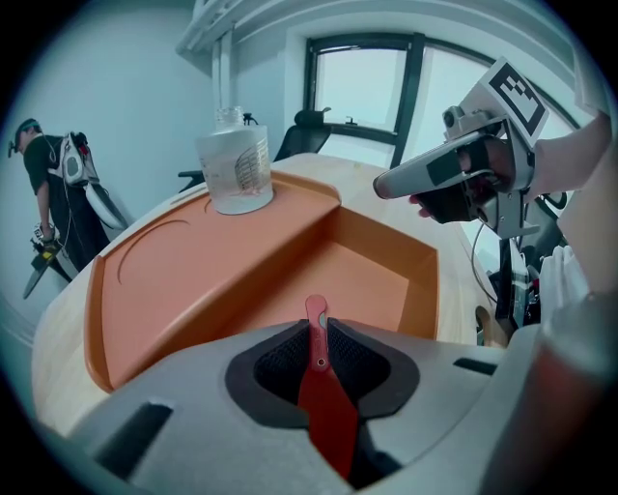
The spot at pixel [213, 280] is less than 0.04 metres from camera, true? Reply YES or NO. NO
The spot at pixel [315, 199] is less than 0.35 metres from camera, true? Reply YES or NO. YES
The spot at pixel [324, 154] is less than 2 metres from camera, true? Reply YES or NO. YES
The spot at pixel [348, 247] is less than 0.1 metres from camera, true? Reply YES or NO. NO
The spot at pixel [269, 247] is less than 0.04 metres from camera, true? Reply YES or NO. NO
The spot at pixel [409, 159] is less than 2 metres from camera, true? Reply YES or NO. YES
